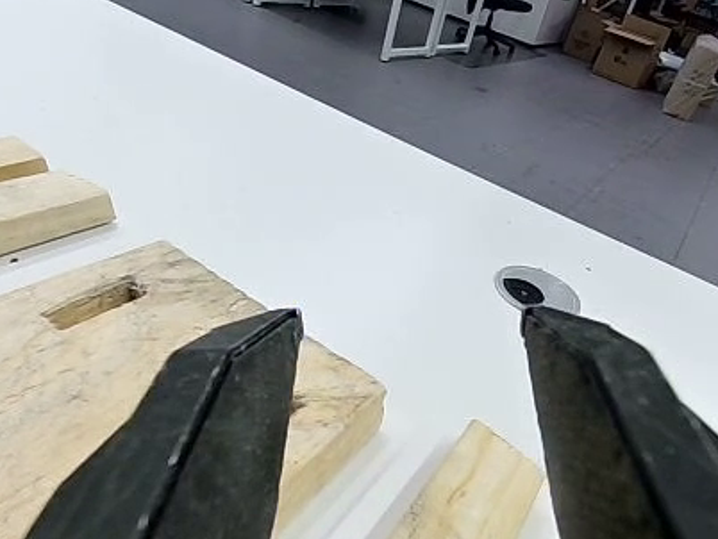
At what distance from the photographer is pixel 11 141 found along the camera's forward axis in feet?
1.111

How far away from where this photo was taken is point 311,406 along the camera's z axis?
198 millimetres

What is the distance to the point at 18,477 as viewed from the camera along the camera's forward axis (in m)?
0.162

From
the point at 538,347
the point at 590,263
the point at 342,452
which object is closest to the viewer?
the point at 538,347

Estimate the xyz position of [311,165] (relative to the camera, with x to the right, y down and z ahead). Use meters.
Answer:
(-0.036, -0.081, 0.431)

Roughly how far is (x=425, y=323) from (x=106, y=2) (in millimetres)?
615

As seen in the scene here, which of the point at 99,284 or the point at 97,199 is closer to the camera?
the point at 99,284

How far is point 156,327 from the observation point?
0.219 meters

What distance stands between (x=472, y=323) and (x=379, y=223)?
10.9 cm

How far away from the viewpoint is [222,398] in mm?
69

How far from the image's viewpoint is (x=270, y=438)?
0.280 ft

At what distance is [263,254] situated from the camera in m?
0.322

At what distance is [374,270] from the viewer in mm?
328

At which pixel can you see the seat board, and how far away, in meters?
(9,418), 0.177 meters

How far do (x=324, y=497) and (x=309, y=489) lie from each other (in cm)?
1.2

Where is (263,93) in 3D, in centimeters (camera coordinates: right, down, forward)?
(-9.0, -16.8, 54.2)

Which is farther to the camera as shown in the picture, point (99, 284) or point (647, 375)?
point (99, 284)

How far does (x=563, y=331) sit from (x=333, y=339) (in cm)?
20.0
